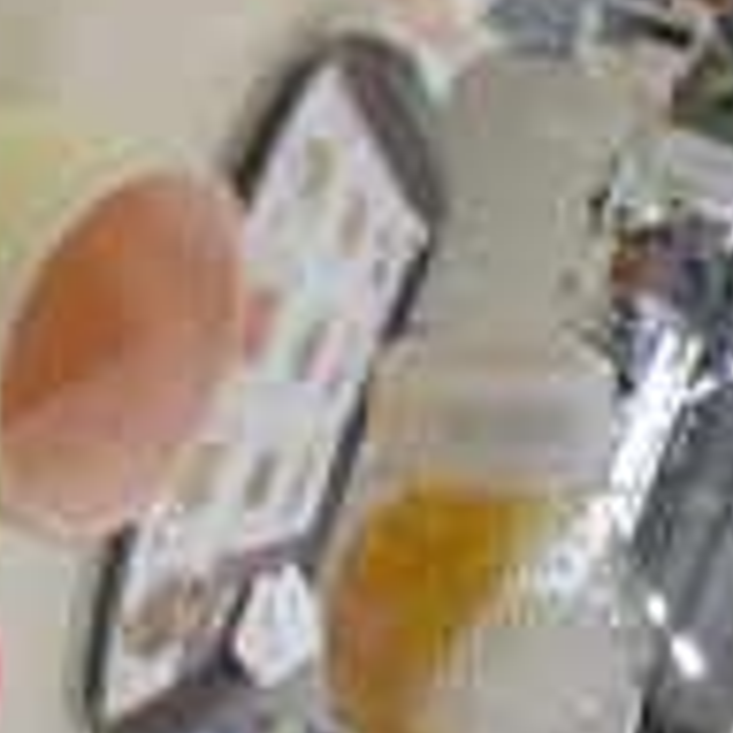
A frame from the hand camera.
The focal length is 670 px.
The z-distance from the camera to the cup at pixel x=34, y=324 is 167 millimetres.
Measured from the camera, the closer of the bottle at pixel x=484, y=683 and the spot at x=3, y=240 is the bottle at pixel x=484, y=683.
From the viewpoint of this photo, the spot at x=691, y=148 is 6173 millimetres away.
